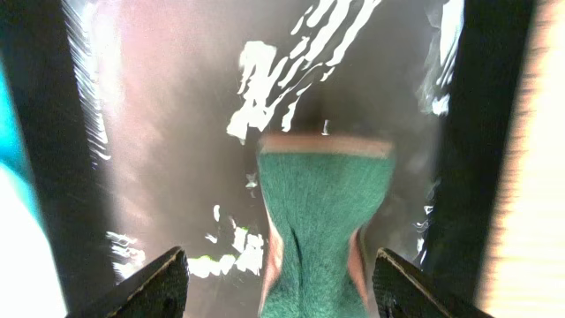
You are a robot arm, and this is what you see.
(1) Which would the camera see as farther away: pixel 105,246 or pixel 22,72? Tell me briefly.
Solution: Comparing pixel 22,72 and pixel 105,246, the more distant object is pixel 105,246.
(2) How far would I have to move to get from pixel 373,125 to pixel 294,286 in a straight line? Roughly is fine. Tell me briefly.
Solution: A string stretched from pixel 373,125 to pixel 294,286 would measure 9 cm.
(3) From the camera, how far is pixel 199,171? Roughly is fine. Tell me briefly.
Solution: In this image, the depth of pixel 199,171 is roughly 15 cm.
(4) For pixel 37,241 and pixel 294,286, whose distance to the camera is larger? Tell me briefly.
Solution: Depth comparison of pixel 37,241 and pixel 294,286: the farther is pixel 37,241.
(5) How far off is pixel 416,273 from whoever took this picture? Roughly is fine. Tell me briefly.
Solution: The depth of pixel 416,273 is 7 cm.
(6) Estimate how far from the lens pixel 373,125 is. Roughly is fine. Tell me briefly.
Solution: The camera is separated from pixel 373,125 by 14 cm.
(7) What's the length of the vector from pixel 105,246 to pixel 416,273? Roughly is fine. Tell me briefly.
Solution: The distance separating pixel 105,246 and pixel 416,273 is roughly 16 cm.
